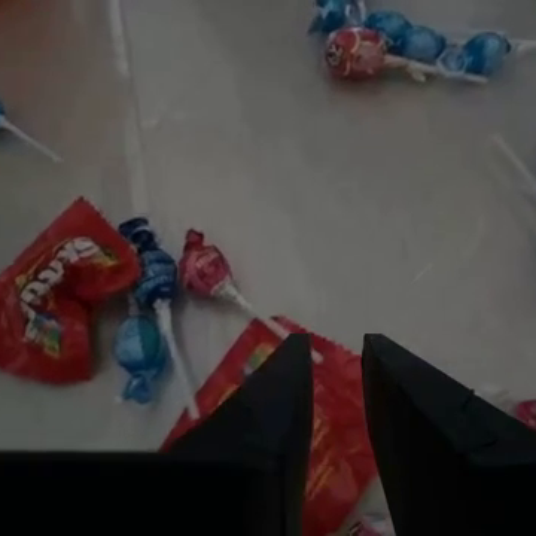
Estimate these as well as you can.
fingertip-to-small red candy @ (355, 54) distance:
196 millimeters
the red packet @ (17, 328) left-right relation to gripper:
left
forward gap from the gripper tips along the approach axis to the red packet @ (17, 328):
75 millimeters
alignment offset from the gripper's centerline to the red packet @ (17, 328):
left: 121 millimeters, down: 33 millimeters
